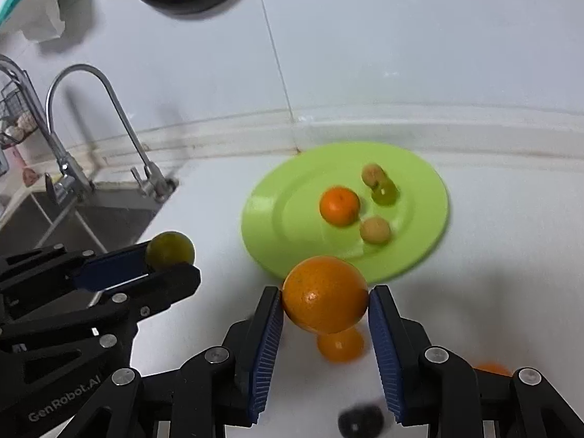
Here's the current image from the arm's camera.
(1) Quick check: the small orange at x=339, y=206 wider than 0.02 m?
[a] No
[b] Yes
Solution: [b]
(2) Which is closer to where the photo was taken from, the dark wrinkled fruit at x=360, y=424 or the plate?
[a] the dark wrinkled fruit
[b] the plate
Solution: [a]
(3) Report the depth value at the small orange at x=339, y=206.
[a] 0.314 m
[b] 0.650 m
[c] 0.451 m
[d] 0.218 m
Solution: [a]
